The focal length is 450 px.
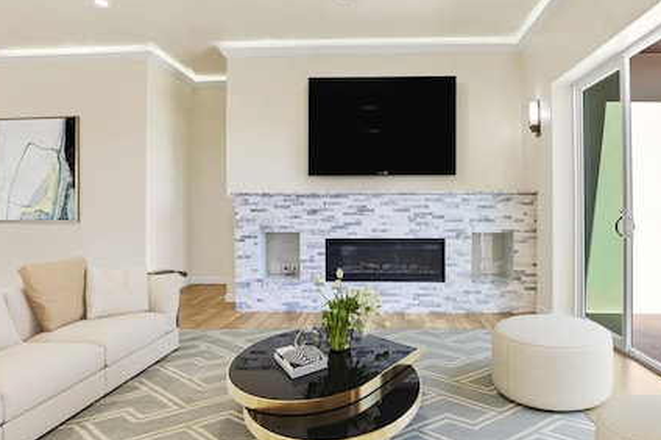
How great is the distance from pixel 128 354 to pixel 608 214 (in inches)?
148

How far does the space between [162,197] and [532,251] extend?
462 cm

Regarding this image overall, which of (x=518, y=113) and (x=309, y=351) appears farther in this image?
(x=518, y=113)

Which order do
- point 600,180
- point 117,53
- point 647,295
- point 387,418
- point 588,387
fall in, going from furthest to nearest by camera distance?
point 117,53
point 647,295
point 600,180
point 588,387
point 387,418

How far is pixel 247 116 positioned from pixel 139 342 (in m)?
3.06

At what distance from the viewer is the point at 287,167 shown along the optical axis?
536 centimetres

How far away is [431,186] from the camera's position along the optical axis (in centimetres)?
510

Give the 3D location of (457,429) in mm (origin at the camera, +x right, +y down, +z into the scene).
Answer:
(652, 1069, 2199)

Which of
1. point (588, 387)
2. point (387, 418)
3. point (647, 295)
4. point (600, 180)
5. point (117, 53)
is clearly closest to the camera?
point (387, 418)

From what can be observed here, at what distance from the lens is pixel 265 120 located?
212 inches

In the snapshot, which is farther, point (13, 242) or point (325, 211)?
point (13, 242)

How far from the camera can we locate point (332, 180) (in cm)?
530

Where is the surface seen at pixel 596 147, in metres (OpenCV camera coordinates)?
(2.35, -0.64, 3.71)

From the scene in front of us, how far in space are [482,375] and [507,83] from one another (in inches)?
137

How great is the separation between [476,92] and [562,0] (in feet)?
4.68

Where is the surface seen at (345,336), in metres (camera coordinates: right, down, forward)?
(0.09, 0.63, 2.40)

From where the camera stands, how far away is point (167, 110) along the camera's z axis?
6167 millimetres

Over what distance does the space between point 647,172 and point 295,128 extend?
404cm

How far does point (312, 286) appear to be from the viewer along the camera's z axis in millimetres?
5097

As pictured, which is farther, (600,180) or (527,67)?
(527,67)

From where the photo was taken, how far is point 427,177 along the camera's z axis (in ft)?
16.7

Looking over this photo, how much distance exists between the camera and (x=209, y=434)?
231cm

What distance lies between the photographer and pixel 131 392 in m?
2.89
